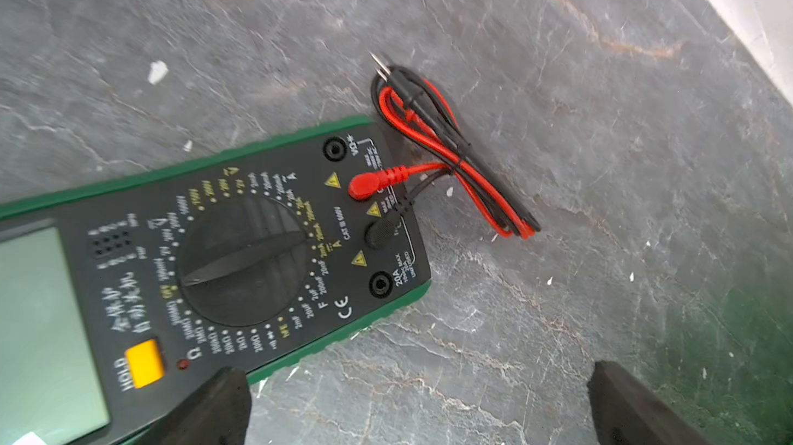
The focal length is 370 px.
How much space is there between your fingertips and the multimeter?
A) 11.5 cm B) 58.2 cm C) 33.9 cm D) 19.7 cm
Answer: A
